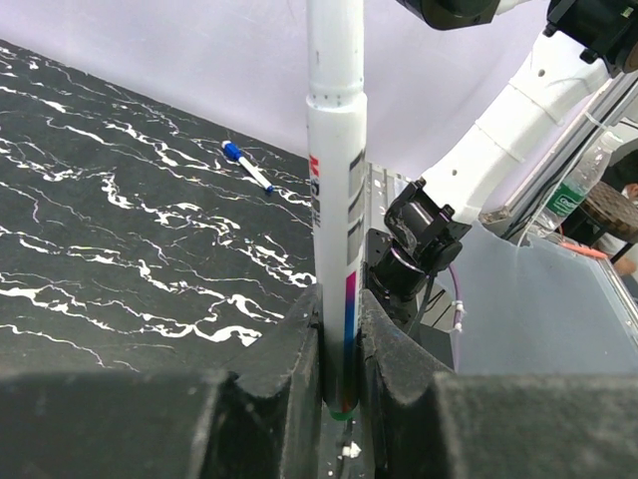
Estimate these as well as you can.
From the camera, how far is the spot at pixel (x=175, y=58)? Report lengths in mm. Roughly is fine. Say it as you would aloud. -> six hundred ninety millimetres
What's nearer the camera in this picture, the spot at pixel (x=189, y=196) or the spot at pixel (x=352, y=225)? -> the spot at pixel (x=352, y=225)
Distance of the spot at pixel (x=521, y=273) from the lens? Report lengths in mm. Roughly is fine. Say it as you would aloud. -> seven hundred sixteen millimetres
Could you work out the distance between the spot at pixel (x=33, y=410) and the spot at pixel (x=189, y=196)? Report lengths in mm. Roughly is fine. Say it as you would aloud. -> five hundred thirty-eight millimetres
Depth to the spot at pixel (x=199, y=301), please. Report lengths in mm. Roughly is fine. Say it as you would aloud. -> four hundred forty millimetres
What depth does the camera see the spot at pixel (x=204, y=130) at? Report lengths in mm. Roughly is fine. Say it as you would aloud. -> six hundred seventy-two millimetres
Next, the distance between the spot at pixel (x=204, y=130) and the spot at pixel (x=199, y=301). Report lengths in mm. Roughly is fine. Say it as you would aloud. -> three hundred thirty-one millimetres
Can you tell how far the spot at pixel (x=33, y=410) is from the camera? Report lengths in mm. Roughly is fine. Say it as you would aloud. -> thirty-three millimetres
